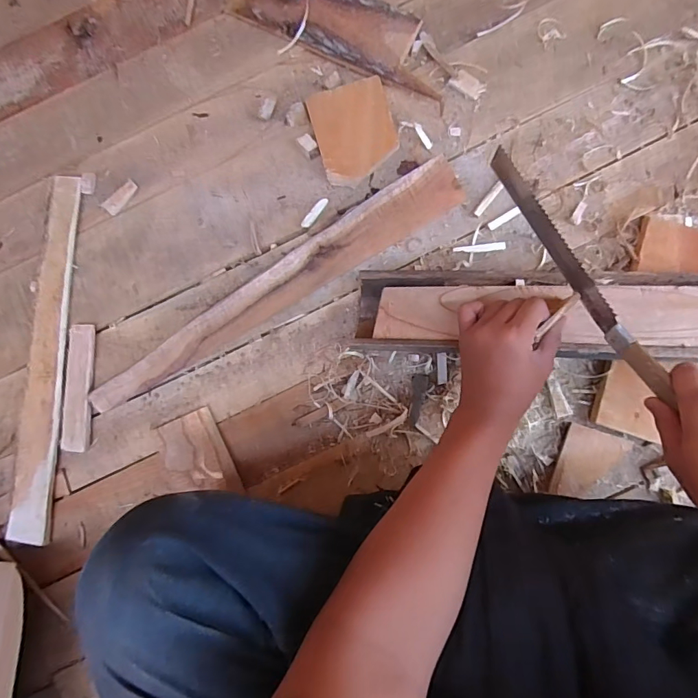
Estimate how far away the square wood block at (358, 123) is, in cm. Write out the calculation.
Edges: (341, 86), (369, 175)
True size ≈ 11.4 cm
Size in pixels = sqrt((369 - 341)^2 + (175 - 86)^2) = 93 px
Focal length ≈ 430 px
Distance = focal length * true size / size in pixels = 430 * 11.4 / 93 = 52.7 cm
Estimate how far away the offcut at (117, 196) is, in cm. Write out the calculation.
Edges: (105, 211), (137, 184)
True size ≈ 5.2 cm
Size in pixels = sqrt((137 - 105)^2 + (211 - 184)^2) = 42 px
Distance = focal length * true size / size in pixels = 430 * 5.2 / 42 = 53.2 cm
